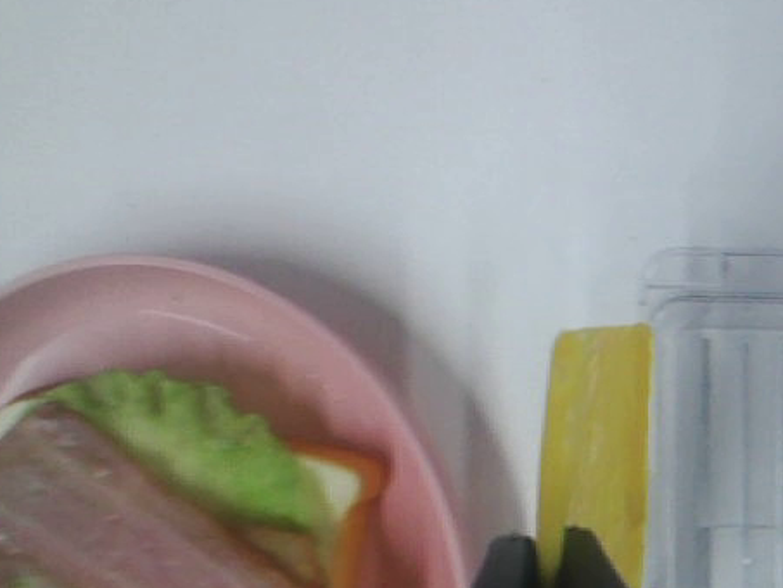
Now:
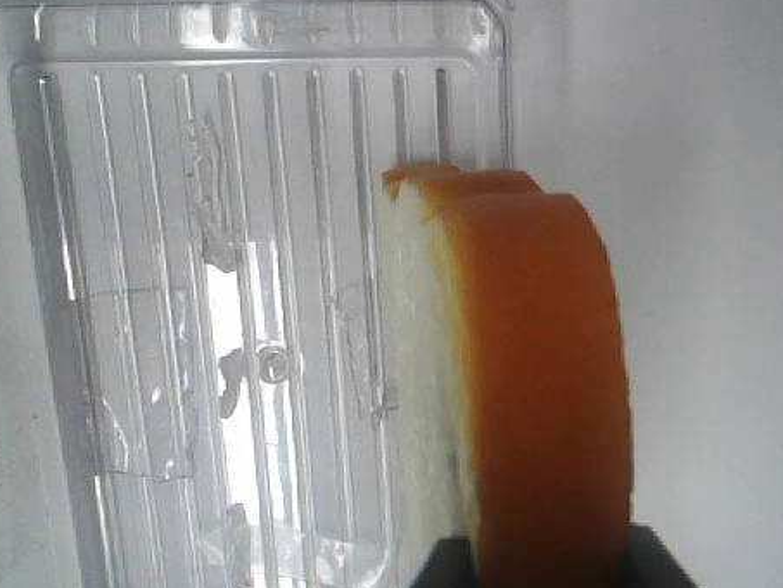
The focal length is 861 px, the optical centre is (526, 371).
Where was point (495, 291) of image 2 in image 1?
out of view
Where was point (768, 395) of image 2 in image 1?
out of view
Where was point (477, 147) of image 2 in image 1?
out of view
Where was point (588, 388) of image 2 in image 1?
moved
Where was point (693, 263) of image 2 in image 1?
out of view
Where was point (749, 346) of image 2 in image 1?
out of view
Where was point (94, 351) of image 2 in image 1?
[712, 582]
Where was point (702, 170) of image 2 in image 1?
out of view
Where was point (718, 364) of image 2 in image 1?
out of view
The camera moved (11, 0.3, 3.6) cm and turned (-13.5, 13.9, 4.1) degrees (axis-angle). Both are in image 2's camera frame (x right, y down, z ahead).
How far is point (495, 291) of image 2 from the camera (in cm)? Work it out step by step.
Same point in image 1: out of view, so can't triangulate
Estimated depth ~ 10.2 cm
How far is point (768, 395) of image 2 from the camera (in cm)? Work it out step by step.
Same point in image 1: out of view, so can't triangulate
Estimated depth ~ 24.9 cm
